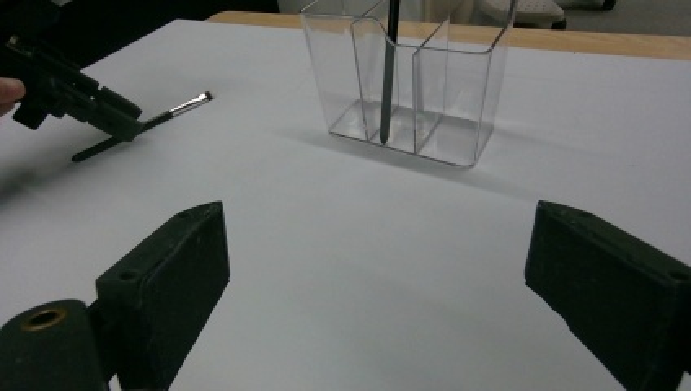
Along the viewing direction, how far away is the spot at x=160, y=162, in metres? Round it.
Looks like 0.32 m.
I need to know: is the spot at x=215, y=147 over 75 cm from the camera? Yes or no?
No
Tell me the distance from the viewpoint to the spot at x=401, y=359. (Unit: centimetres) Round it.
Its depth is about 17 cm.
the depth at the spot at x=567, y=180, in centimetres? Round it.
Somewhere near 23 cm.
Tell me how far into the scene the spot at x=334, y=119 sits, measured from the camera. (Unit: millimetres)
It's about 292 mm away.
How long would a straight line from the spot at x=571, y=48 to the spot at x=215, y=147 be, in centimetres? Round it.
38 cm
